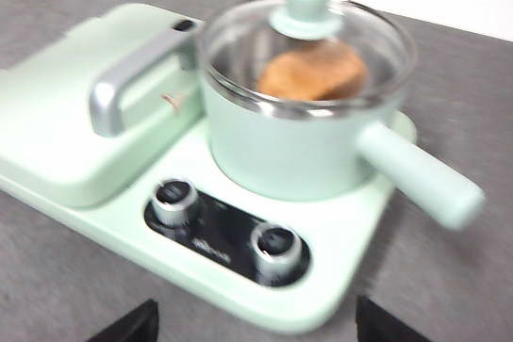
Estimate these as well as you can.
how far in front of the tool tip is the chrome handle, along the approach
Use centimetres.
Approx. 22 cm.
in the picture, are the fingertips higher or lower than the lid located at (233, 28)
Lower.
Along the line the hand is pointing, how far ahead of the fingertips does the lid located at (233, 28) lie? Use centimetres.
Approx. 27 cm.
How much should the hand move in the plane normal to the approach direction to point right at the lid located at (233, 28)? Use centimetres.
Left: 2 cm and up: 8 cm.
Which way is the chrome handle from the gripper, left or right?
Left.
